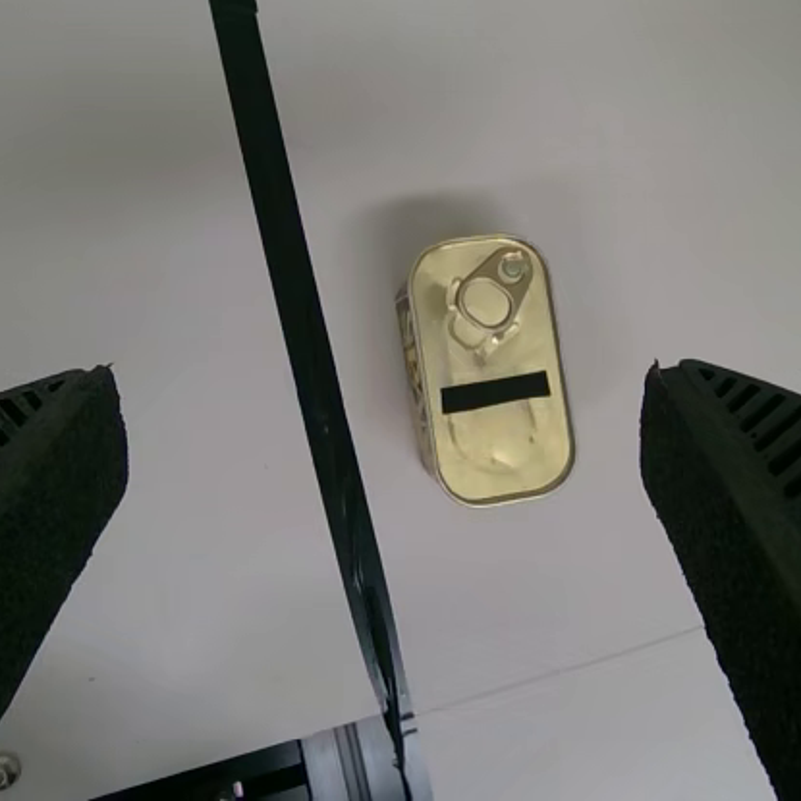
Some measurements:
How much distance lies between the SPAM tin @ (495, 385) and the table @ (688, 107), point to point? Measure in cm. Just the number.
18
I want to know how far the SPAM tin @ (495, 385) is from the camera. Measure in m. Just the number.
0.29
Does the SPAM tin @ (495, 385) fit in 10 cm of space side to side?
yes
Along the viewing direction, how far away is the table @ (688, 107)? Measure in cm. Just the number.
36
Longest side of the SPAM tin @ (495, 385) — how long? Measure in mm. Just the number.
101
